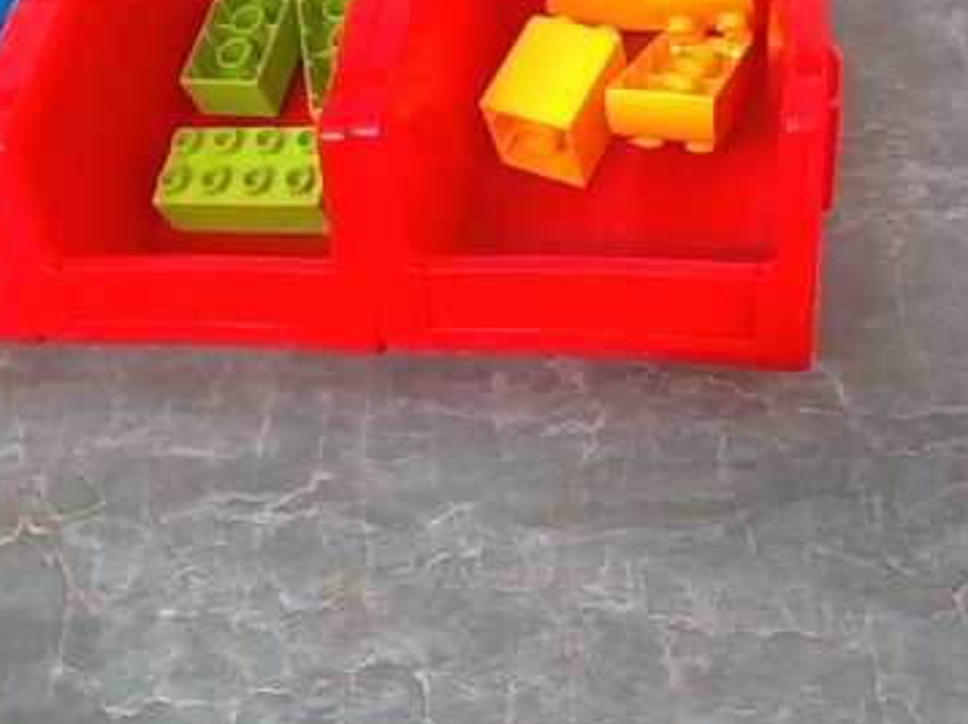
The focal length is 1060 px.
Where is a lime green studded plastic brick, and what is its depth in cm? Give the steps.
Location: (234, 180)
Edges: (239, 128), (239, 231)
Apparent span = 231 − 128 = 103 px
True span ≈ 3.5 cm
Distance from the camera = focal length × true span ÷ apparent span = 1060 × 3.5 ÷ 103 = 36.0 cm
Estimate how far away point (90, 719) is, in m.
0.316
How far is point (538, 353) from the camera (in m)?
0.329
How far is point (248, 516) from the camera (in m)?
0.331
